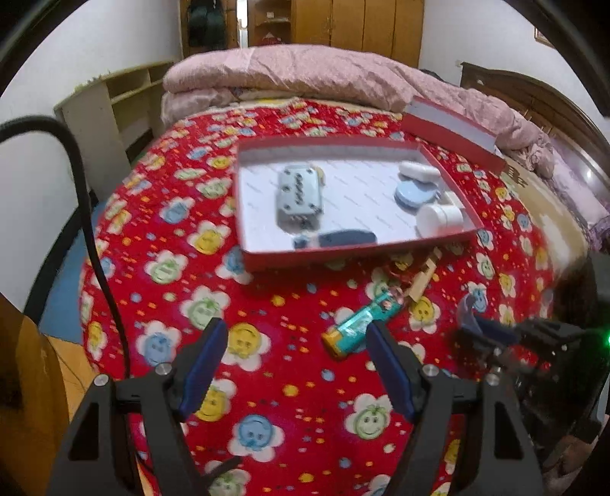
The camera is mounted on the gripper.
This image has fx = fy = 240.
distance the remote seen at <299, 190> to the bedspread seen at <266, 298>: 4.3 inches
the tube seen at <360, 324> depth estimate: 6.8 inches
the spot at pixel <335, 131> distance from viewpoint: 15.3 inches
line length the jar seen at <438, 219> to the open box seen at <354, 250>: 4.1 inches
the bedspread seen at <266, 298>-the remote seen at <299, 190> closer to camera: The bedspread
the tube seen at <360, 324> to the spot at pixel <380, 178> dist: 7.9 inches
